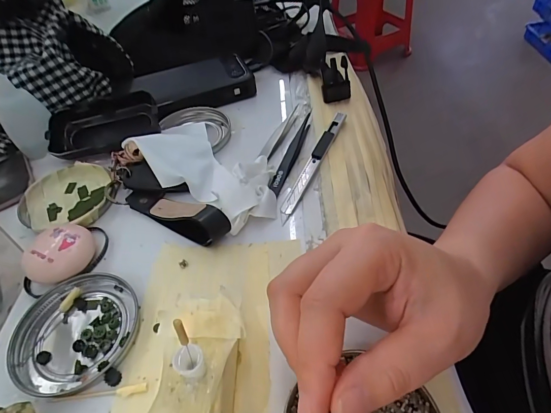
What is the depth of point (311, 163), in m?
0.308
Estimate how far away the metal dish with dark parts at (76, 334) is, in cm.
23.0
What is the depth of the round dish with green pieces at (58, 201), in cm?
31.3
